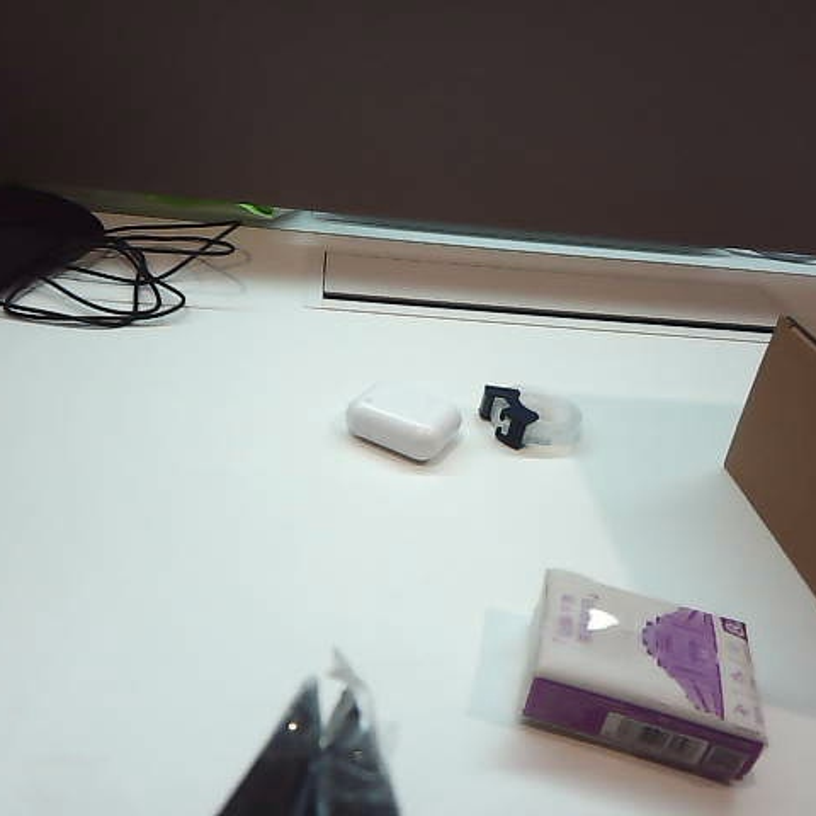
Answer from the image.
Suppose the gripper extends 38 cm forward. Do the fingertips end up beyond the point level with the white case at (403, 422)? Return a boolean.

true

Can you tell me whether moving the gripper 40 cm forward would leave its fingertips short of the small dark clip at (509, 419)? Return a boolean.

false

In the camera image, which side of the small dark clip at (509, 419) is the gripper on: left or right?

left

